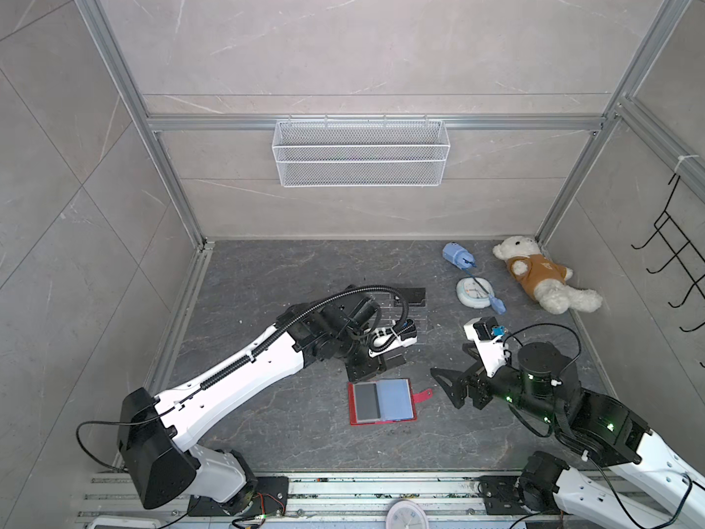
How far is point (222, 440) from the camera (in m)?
0.827
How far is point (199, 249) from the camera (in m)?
1.269
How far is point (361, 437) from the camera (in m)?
0.828
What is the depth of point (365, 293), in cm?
55.6
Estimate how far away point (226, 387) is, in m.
0.446
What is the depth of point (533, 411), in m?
0.537
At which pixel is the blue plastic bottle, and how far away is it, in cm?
(455, 253), 111.5 cm
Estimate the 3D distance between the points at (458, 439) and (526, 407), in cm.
33.4
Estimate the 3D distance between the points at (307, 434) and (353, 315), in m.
0.422
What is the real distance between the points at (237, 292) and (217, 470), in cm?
61.0
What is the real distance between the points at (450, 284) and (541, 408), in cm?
61.2
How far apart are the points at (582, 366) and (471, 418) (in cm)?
34.6
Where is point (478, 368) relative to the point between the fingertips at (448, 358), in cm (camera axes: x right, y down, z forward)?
2.6, -0.6, -9.1
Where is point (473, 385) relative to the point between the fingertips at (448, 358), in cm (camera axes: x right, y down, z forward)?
1.5, 1.9, -10.1
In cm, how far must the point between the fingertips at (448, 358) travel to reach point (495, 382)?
11.5
